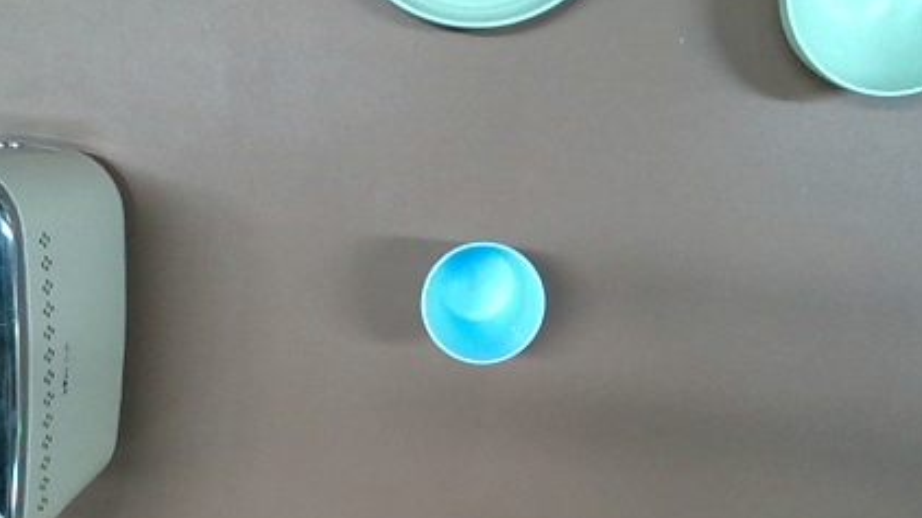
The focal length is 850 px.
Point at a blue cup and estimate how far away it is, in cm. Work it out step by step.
Location: (486, 293)
Edge pixels: (422, 303), (545, 303)
Size in the image = 545 − 422 = 123 px
Real size ≈ 8.3 cm
Depth = focal length × real size ÷ size in the image = 850 × 8.3 ÷ 123 = 57.4 cm
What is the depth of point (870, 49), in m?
0.555
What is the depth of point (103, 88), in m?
0.599
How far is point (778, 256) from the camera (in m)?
0.597
